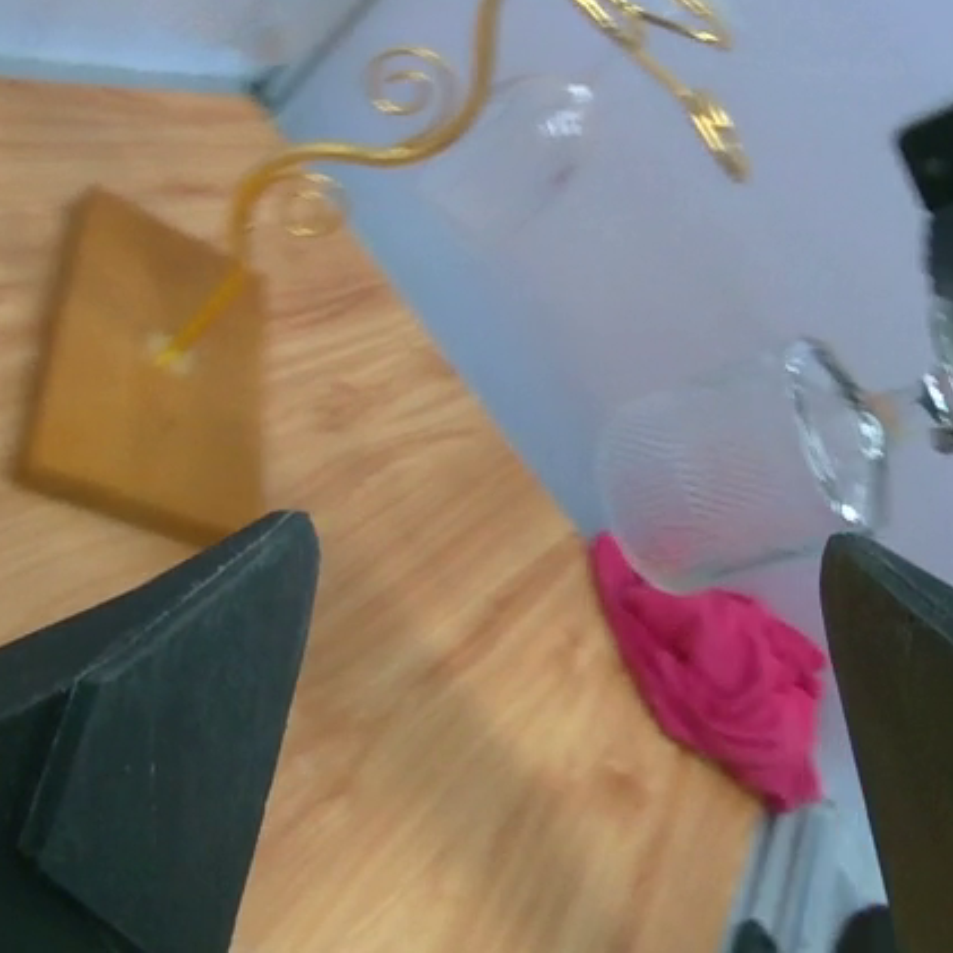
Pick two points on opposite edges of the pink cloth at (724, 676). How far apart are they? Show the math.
Actual size ≈ 21.5 cm
Edges: (598, 587), (814, 740)
Apparent size = sqrt((814 - 598)^2 + (740 - 587)^2) = 265 px
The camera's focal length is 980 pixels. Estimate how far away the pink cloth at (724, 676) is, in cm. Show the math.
Depth = focal length * actual size / apparent size = 980 * 21.5 / 265 = 79.5 cm
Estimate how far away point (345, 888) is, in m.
0.45
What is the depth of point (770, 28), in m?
0.72
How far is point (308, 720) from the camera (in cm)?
48.8
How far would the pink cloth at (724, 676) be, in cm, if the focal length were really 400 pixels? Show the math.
Depth = focal length * actual size / apparent size = 400 * 21.5 / 265 = 32.5 cm
